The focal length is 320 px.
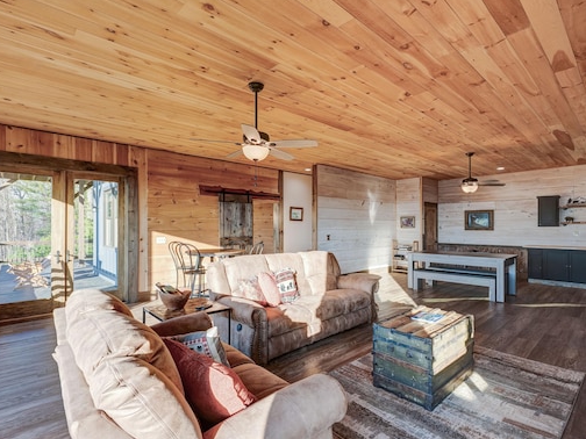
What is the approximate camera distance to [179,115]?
13.6 ft

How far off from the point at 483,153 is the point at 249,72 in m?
5.14

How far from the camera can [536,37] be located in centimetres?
235

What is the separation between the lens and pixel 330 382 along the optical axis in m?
1.51

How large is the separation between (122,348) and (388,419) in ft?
6.32

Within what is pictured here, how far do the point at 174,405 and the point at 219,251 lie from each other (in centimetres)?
571

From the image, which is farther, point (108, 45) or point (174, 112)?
point (174, 112)

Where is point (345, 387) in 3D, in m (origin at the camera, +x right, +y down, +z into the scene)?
(0.45, 1.42, 2.71)

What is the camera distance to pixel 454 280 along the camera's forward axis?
594cm

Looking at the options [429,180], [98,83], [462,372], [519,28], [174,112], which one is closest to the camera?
[519,28]

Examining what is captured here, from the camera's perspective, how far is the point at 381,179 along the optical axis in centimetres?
937

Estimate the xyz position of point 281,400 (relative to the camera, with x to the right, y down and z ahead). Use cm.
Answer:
(-5, 75, 133)

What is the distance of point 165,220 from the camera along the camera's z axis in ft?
20.1

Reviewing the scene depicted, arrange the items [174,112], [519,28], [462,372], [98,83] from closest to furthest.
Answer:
[519,28] → [462,372] → [98,83] → [174,112]

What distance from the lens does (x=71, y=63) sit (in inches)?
112

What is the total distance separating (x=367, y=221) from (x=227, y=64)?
22.4 ft

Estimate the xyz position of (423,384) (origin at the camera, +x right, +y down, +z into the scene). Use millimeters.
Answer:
(979, 1241, 2390)

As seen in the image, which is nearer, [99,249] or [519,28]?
[519,28]

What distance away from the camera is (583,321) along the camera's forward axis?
14.6 ft

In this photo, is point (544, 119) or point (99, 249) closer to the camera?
point (544, 119)

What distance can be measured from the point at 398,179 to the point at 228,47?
8.07 m

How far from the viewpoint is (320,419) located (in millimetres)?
1376

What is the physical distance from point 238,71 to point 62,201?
3.93 meters
